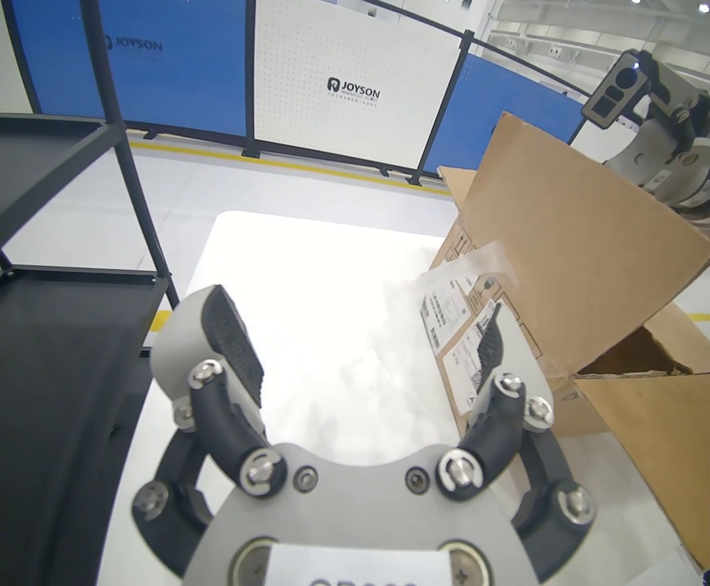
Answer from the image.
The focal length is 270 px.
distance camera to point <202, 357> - 76 millimetres
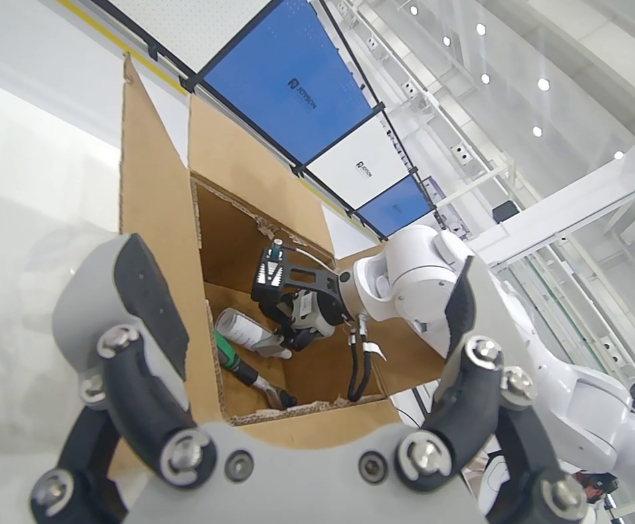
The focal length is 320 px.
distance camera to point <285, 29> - 2135 millimetres
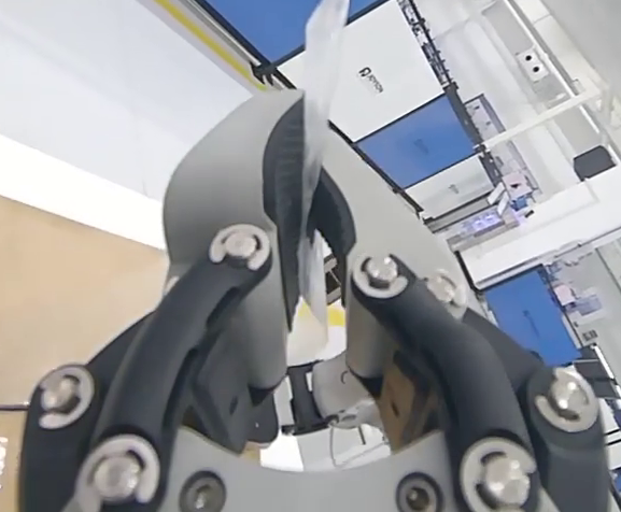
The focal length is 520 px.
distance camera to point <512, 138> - 6172 millimetres
